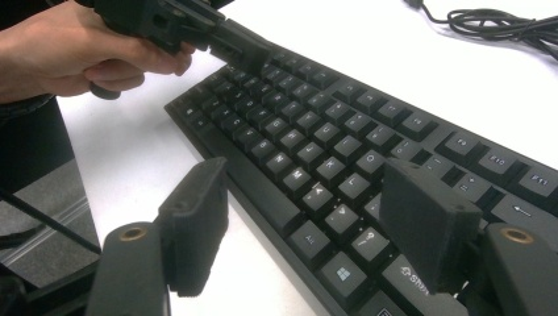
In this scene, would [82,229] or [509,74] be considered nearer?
[509,74]

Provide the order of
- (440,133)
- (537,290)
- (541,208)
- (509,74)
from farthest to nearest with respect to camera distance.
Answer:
(509,74)
(440,133)
(541,208)
(537,290)

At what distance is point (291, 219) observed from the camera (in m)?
0.159

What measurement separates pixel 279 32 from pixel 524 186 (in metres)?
0.293

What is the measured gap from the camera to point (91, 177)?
0.259m

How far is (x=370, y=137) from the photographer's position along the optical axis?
0.587 ft

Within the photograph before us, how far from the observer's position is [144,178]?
24.1 cm

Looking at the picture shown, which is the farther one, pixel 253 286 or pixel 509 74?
pixel 509 74

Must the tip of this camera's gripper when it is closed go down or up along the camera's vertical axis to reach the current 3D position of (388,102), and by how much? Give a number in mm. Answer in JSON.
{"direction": "up", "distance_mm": 44}

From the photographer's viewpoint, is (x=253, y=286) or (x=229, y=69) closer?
(x=253, y=286)

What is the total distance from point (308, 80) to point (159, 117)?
0.158m

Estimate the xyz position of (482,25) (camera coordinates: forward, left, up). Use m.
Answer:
(0.250, -0.180, 0.116)

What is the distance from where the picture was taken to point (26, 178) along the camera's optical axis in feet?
3.631

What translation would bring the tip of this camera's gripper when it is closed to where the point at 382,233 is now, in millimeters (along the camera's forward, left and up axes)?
(31, -43, -32)

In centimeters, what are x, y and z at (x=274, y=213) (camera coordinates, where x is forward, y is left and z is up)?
(16.6, 0.2, -3.2)

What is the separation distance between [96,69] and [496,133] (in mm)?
293

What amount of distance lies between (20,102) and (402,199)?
30.6 cm

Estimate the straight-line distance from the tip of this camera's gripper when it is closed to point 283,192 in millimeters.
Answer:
68

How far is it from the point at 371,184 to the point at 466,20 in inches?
7.90

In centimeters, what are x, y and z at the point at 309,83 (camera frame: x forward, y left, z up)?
(23.8, -2.6, 6.2)

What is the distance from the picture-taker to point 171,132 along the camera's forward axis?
27.2 cm

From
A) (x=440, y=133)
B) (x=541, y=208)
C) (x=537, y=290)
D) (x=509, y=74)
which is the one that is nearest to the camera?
(x=537, y=290)

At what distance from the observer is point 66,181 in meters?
1.294

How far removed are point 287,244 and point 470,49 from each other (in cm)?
23.0

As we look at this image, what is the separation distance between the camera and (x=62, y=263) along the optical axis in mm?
994

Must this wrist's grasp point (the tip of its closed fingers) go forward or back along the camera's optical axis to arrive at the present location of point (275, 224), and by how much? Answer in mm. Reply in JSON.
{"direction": "forward", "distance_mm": 50}

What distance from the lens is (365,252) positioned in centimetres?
13.7
